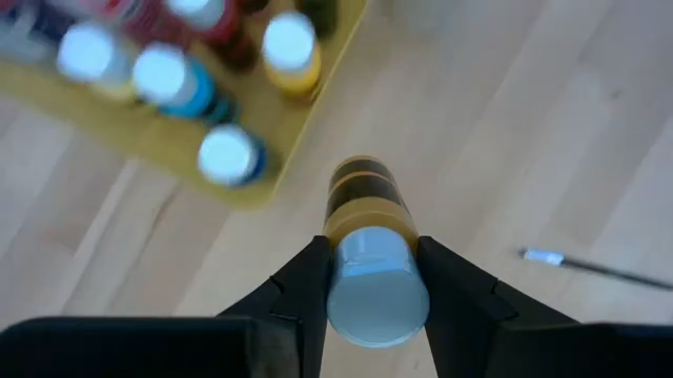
point 574,182 distance from viewpoint ... 0.290 m.
range to point 365,200 ... 0.117 m.
point 81,154 depth estimate ... 0.275 m.
straight-line distance point 389,207 to point 617,240 ... 0.292 m.
point 617,240 distance from viewpoint ... 0.294 m.
point 389,207 camera depth ... 0.112 m.
depth to point 367,140 ... 0.283 m.
point 107,121 z-depth ... 0.273 m.
